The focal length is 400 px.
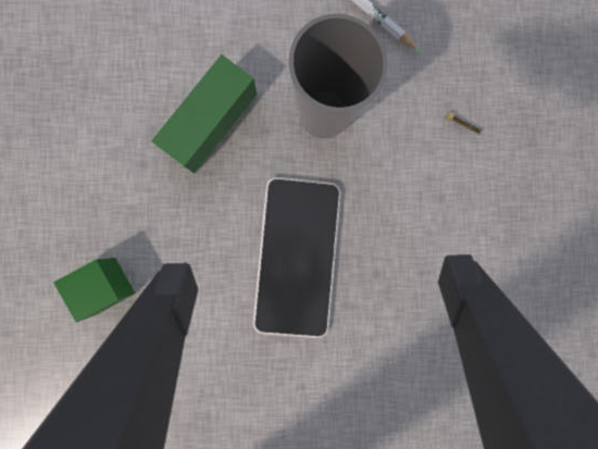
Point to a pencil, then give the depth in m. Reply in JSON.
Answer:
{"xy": [368, 7], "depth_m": 0.372}

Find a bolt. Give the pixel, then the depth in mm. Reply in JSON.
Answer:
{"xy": [462, 123], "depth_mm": 374}

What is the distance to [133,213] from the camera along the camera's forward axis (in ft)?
1.211

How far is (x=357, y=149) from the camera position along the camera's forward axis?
377 mm

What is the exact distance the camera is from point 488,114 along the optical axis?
0.381 metres

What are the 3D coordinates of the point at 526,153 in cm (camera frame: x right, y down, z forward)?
(22.1, -6.9, 38.1)

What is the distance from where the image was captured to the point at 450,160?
37.8 centimetres

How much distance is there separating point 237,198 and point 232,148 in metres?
0.046

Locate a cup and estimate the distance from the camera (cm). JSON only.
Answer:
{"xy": [335, 72], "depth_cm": 33.8}

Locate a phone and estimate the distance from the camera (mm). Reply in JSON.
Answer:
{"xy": [297, 258], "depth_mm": 363}

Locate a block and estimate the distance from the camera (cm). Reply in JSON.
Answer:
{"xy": [207, 114], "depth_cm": 33.7}

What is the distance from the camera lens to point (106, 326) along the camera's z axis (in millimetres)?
364

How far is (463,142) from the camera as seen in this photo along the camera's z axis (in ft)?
1.245

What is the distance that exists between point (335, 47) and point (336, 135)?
0.285 ft

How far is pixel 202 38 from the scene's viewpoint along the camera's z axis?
37.7 cm

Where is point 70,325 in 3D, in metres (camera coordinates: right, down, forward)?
(-0.201, 0.089, 0.364)

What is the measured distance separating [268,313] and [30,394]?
0.217 metres

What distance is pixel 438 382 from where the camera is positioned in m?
0.370

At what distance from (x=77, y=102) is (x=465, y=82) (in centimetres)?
36.0
